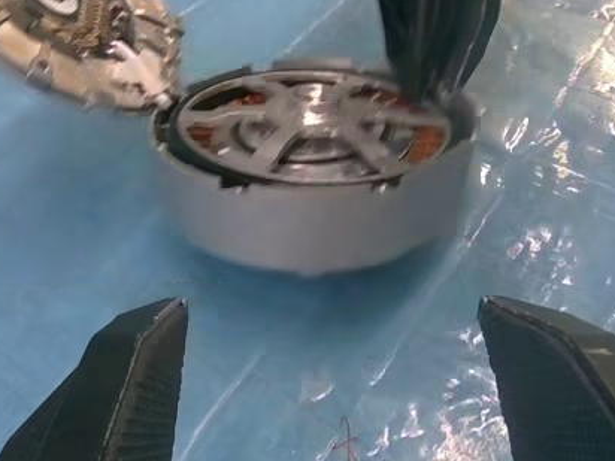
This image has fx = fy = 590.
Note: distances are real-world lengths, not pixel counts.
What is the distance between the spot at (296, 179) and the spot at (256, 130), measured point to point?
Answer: 26 mm
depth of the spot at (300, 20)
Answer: 263 mm
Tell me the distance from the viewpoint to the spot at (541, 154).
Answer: 204 mm
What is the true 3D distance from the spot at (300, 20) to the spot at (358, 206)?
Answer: 144 mm
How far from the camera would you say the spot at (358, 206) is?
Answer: 148 mm
